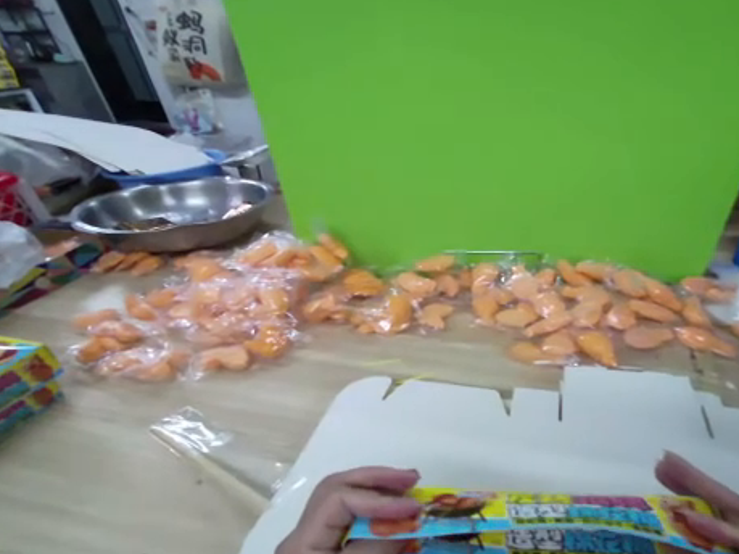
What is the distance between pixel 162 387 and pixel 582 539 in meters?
0.52

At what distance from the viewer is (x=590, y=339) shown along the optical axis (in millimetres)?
572

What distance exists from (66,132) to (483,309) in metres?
1.06

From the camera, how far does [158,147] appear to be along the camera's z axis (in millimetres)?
1246

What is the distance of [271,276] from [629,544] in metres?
0.55

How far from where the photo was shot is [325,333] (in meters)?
0.70

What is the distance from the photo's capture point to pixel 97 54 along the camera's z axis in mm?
6054

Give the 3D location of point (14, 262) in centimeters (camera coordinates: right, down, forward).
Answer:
(-53.5, -2.7, 84.8)

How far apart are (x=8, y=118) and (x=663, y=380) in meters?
1.42

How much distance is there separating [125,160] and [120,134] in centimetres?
13.1

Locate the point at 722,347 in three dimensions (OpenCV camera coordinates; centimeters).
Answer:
(43.0, 11.4, 56.1)

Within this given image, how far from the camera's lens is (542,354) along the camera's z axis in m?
0.58

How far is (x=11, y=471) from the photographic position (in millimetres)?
538

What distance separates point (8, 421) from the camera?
58.5cm

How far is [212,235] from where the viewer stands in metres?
0.94

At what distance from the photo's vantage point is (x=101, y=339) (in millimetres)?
717

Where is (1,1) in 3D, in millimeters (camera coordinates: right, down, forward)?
(-3031, -3047, 4701)
